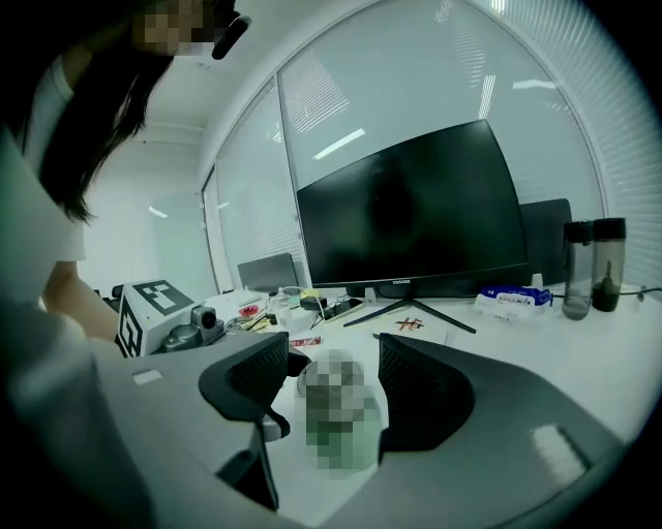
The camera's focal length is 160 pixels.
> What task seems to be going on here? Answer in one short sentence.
The gripper seems to be about to grasp, or to have just let go of, a greenish object on the desk.
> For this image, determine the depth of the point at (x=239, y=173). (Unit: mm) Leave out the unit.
1093
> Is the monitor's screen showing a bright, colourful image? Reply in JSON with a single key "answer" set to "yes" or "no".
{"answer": "no"}
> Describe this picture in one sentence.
A wide-angle view from a gripper shows its two dark jaws around a pixelated, greenish object on a white desk, with a black monitor, assorted small items and two dark-lidded bottles behind, and a long-haired person at the left.
